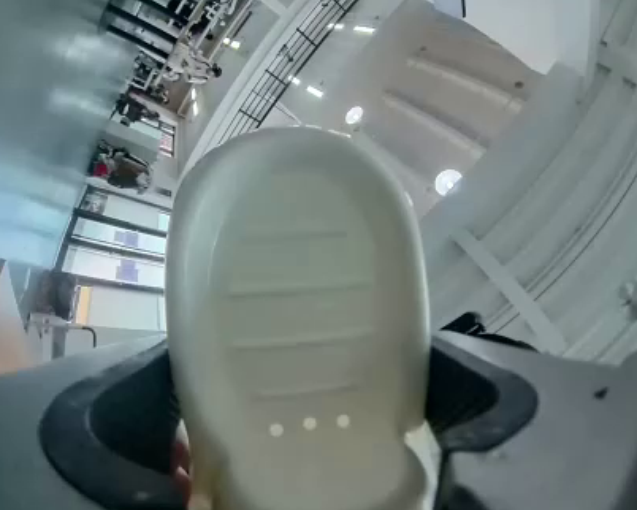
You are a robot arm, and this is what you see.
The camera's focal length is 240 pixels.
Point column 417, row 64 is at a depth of 558 centimetres.
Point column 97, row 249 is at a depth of 375 centimetres.
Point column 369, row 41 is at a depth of 530 centimetres.
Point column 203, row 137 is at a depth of 560 centimetres.
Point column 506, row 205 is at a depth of 150 centimetres.
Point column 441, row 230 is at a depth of 165 centimetres.
